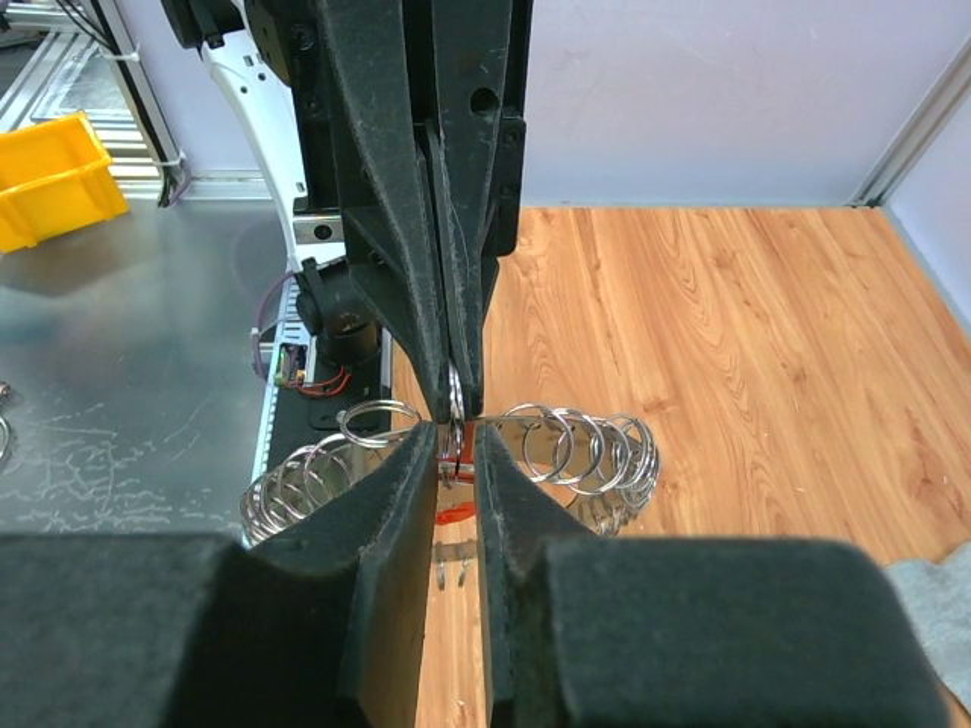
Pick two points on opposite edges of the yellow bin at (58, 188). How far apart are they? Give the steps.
Real span ~ 14.0 cm
Edge pixels: (36, 126), (65, 231)
Apparent span = sqrt((65 - 36)**2 + (231 - 126)**2) = 109 px
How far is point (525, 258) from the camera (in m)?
0.758
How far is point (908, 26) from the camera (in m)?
0.708
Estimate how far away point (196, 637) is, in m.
0.031
